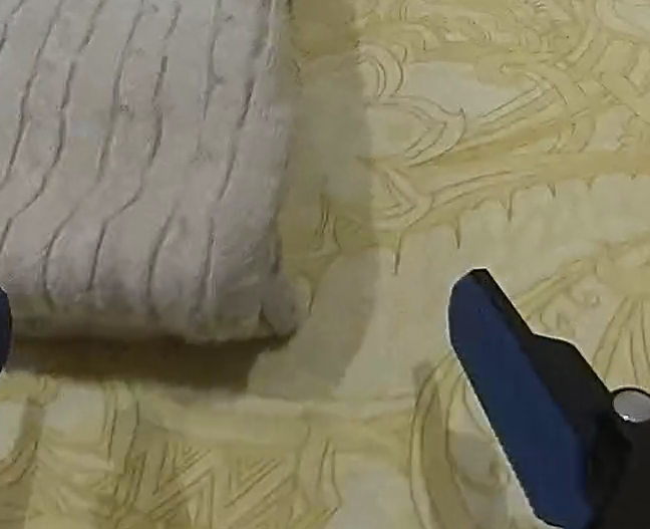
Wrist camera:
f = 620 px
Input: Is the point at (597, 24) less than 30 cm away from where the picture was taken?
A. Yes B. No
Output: A. Yes
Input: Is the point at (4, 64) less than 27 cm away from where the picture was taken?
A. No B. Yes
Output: B. Yes
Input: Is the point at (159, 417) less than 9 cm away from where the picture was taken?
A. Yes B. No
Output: B. No
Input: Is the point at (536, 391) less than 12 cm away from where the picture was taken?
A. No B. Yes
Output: B. Yes
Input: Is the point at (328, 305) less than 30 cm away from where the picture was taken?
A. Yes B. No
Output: A. Yes
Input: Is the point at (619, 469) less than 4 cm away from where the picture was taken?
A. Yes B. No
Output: B. No
